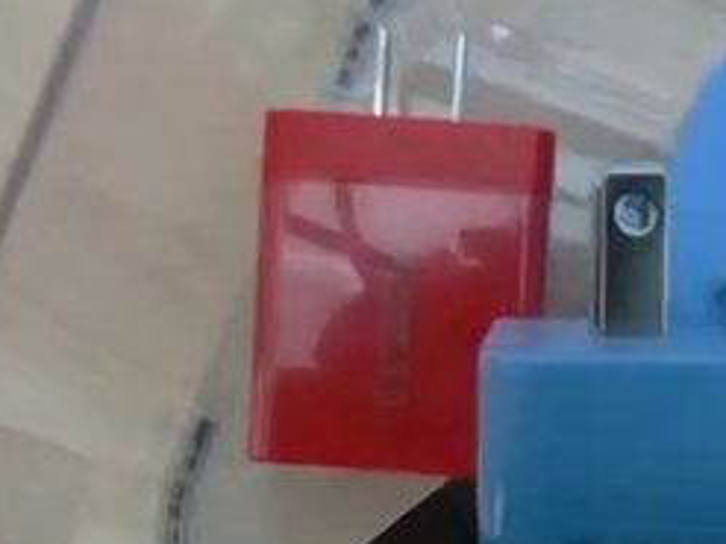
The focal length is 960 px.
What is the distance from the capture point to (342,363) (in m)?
0.148

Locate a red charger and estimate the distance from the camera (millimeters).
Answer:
[398, 286], 148 millimeters

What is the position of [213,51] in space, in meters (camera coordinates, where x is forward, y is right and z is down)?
(0.188, -0.026, -0.040)

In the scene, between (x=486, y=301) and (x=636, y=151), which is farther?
(x=636, y=151)

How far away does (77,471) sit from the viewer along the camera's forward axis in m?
0.189

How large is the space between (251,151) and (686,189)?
94mm

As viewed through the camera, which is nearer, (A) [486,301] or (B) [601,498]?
(B) [601,498]

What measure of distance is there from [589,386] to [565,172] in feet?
0.346

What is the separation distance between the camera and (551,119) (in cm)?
17.8

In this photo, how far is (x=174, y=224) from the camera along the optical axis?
18.8 cm

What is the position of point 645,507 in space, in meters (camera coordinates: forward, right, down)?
(0.076, 0.024, 0.020)

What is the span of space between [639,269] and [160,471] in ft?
0.400

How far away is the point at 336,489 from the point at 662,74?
0.324ft

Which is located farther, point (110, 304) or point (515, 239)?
point (110, 304)

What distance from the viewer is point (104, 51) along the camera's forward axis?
19.1cm

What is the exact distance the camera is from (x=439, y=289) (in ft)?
0.481

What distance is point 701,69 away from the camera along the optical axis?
17.4cm

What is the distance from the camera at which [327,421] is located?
0.149 metres
